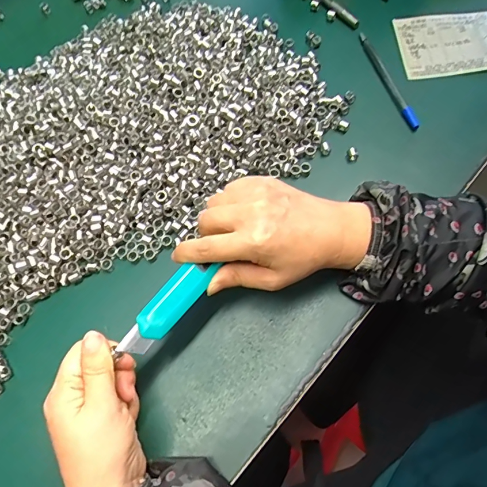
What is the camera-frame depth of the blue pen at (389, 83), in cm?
41.3
